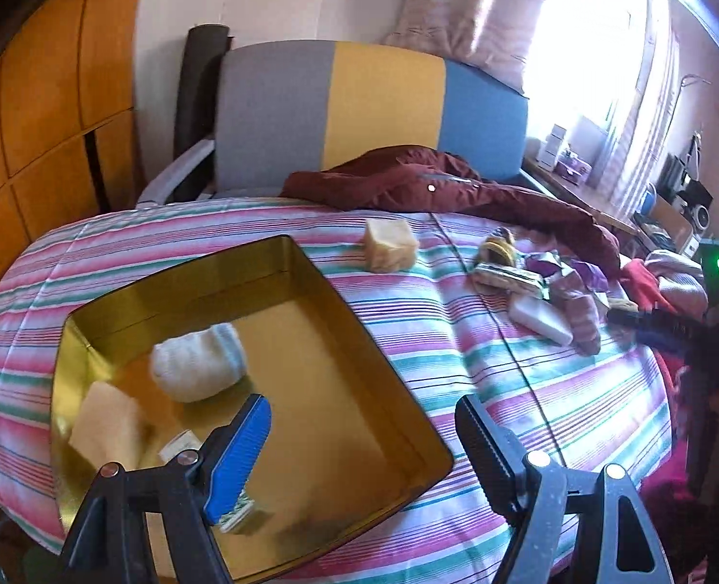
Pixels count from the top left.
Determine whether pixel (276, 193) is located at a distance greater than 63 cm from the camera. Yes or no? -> yes
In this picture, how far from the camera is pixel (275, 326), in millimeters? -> Looks like 285 mm.
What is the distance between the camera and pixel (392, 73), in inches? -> About 30.9 in.
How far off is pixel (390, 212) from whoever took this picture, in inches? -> The depth is 18.8 in.
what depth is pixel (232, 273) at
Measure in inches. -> Somewhere near 11.9 in.
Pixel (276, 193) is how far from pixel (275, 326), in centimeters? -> Estimated: 76.0 cm.
